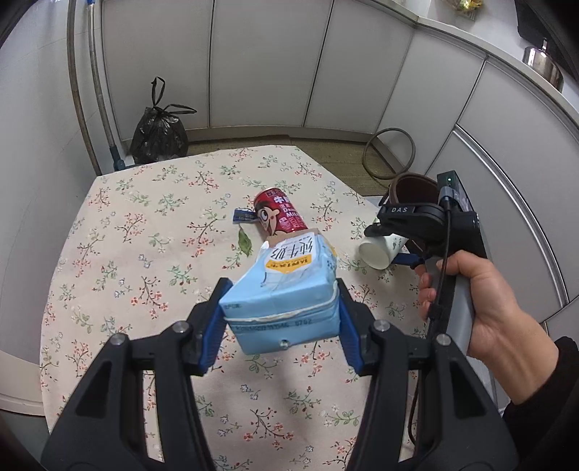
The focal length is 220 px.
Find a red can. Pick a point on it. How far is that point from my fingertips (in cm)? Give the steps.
Where the fingertips would meet: at (279, 286), depth ≈ 13.1 cm
Red can: at (278, 216), depth ≈ 28.7 cm
Forward = object depth − fingertip depth = 28.7 − 13.1 = 15.6 cm
Right of the fingertips ≈ -0.2 cm
Down from the fingertips ≈ -5.0 cm
Distance = √(forward² + right² + down²) = √(15.6² + (-0.2)² + (-5.0)²) = 16.4 cm
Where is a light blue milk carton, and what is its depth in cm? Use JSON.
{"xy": [284, 303], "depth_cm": 8.8}
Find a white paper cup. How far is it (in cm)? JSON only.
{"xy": [376, 252], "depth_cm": 28.4}
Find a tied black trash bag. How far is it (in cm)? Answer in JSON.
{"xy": [159, 138], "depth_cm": 58.8}
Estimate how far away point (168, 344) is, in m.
0.06
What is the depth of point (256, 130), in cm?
87.7
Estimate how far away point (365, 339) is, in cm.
6.7
